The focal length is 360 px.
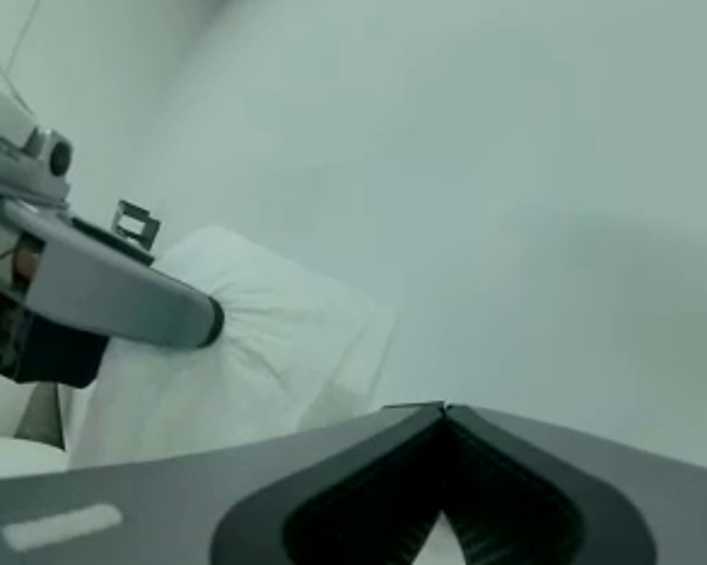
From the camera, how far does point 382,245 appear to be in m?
0.401

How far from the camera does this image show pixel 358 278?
0.412 metres

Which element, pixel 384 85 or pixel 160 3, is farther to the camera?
pixel 160 3

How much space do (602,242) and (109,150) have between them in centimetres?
213.7

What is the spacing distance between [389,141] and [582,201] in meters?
0.262

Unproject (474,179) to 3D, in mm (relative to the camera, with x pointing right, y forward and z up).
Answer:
(119, 338, 102)

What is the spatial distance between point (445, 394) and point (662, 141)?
11.39 inches

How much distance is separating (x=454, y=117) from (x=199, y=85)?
127.3 cm

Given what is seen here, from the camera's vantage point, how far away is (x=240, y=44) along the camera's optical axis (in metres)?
1.110

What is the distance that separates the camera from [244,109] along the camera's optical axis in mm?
829

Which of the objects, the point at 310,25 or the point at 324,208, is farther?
the point at 310,25

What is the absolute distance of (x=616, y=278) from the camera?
0.226m

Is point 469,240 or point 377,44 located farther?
point 377,44

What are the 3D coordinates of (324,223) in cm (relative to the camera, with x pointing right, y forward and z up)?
(-3.9, 48.1, 7.7)

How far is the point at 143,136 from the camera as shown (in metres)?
1.764

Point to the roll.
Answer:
(252, 322)

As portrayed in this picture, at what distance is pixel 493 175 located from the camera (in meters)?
0.324

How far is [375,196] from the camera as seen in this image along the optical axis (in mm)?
429
